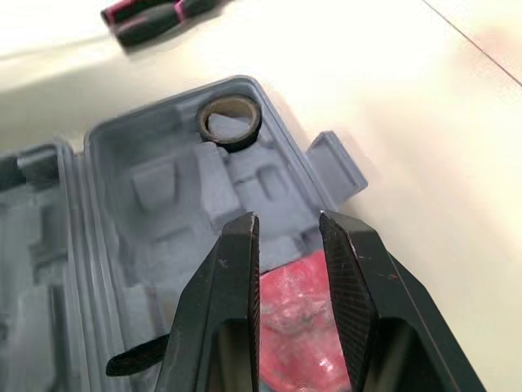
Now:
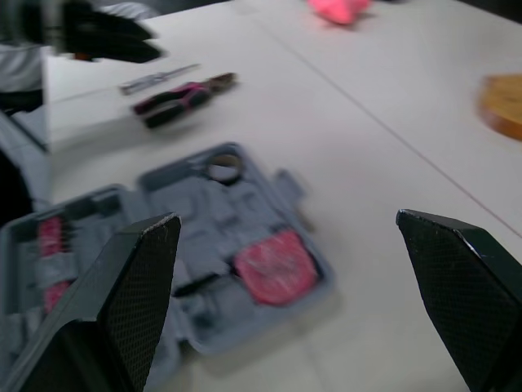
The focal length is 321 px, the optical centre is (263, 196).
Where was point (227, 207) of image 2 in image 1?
[228, 189]
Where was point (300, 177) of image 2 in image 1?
[350, 143]
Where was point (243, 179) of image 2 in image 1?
[258, 141]
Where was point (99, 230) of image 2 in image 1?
[29, 213]
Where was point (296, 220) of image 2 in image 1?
hidden
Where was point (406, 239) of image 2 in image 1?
on the gripper
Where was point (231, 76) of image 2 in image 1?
out of view
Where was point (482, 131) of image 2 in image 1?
out of view
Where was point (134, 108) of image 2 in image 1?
[102, 13]
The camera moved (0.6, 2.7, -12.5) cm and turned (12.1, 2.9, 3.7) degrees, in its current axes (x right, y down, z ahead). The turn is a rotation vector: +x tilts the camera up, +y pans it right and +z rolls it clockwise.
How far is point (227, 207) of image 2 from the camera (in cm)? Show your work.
Same point in image 1: (228, 189)
Lens distortion: small
Without the rotation = (228, 189) rotated by (-12.1, -2.9, -3.7) degrees = (212, 261)
Disparity in y = 261 - 207 = 54 px
Pixels from centre = 261 - 196 = 65 px
Depth = (focal length * move down - pixels from centre * move ahead) / disparity = (321 * 2.7 - 65 * (-12.5)) / 54 = (866.7 - (-812.5)) / 54 = 1679.2 / 54 = 31.1 cm
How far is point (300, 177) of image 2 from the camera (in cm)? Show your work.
Same point in image 1: (350, 143)
Lens distortion: small
Without the rotation = (350, 143) rotated by (-12.1, -2.9, -3.7) degrees = (330, 207)
Disparity in x = 330 - 300 = 30 px
Pixels from centre = 330 - 263 = 67 px
Depth = (focal length * move right - pixels from centre * move ahead) / disparity = (321 * 0.6 - 67 * (-12.5)) / 30 = (192.6 - (-837.5)) / 30 = 1030.1 / 30 = 34.3 cm
